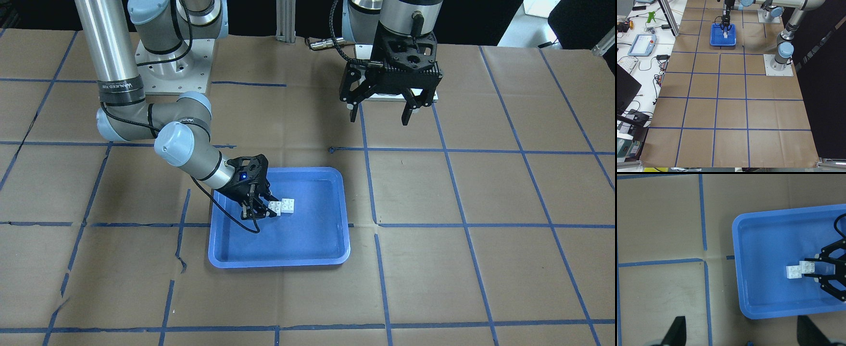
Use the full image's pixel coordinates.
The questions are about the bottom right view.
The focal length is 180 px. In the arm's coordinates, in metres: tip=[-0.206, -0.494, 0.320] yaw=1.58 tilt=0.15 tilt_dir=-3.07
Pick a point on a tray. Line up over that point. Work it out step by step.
Tray: pixel (737, 275)
Spot straight below the gripper: (734, 278)
Error right in the picture ≈ 0.008 m
Error up in the picture ≈ 0.012 m
Picture right, in the arm's axes = (cos(yaw), sin(yaw)) = (cos(1.58), sin(1.58)) = (-0.009, 1.000)
Picture up, in the arm's axes = (-sin(yaw), cos(yaw)) = (-1.000, -0.009)
Move = error right × picture right + error up × picture up = 0.008 × (-0.009, 1.000) + 0.012 × (-1.000, -0.009) = (-0.012, 0.008) m
Target = tip + move = (-0.206, -0.494) + (-0.012, 0.008) = (-0.218, -0.486) m
Length of the move = √((-0.012)² + 0.008²) = 0.014 m
Already lined up (within 0.02 m)? 0.014 < 0.02, so yes
